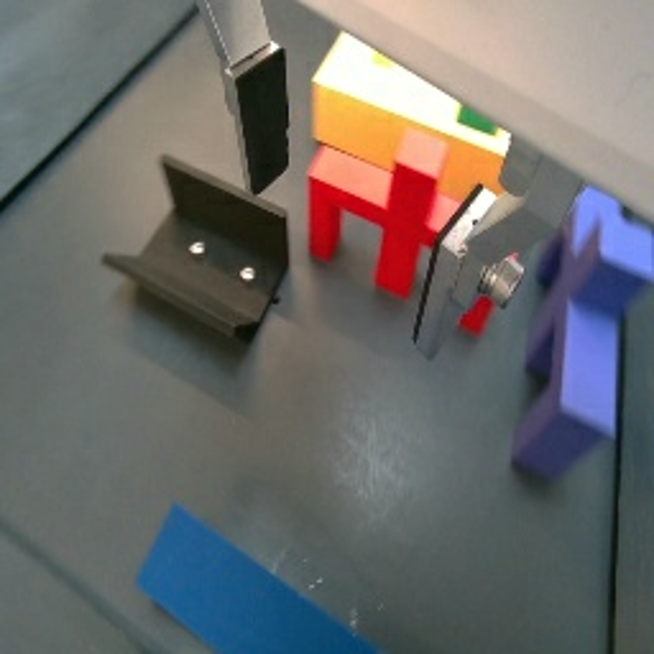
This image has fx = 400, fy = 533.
Does the spot at pixel (159, 49) fall at a range of less than 30 inches from the camera? Format: JSON
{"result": true}

Please determine whether the spot at pixel (72, 379) is closer to the camera than the spot at pixel (417, 560). Format: JSON
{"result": false}

20 inches: is the spot at pixel (228, 517) farther than that from the camera? Format: JSON
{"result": false}

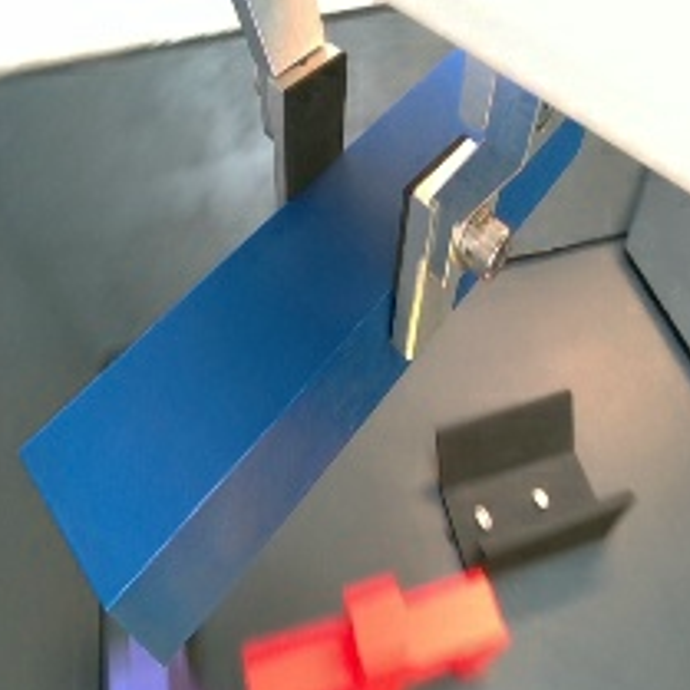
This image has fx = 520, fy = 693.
Does the spot at pixel (427, 394) fall at a range of less than 40 inches from the camera? Format: JSON
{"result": true}

15 inches: is the spot at pixel (249, 140) farther than that from the camera? Format: JSON
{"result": true}

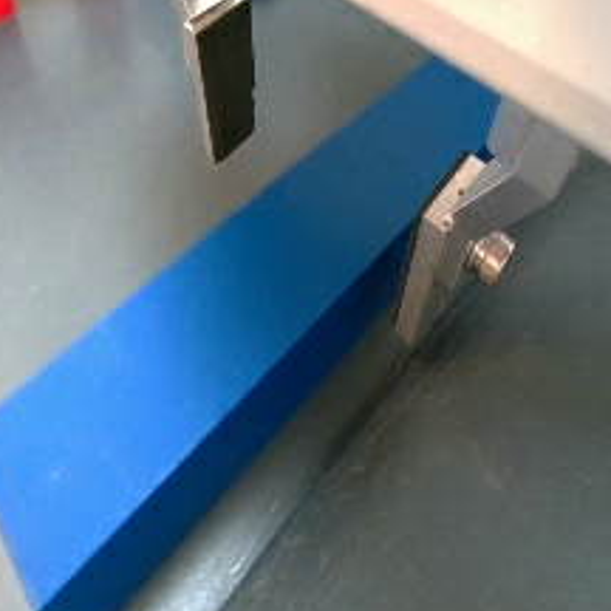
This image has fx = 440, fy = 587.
Does the spot at pixel (202, 210) fall at a range of less than 4.1 inches from the camera? Format: JSON
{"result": false}

2 inches: is the spot at pixel (287, 521) farther than that from the camera? Format: JSON
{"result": true}

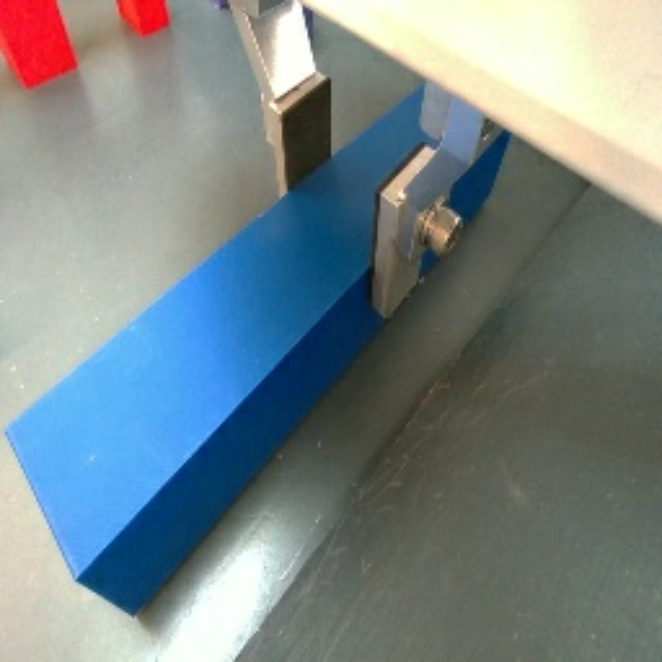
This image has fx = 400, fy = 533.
Does the spot at pixel (60, 174) fall at a range of less than 10 inches from the camera? Format: JSON
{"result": true}

3 inches: is the spot at pixel (133, 306) farther than that from the camera? Format: JSON
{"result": true}

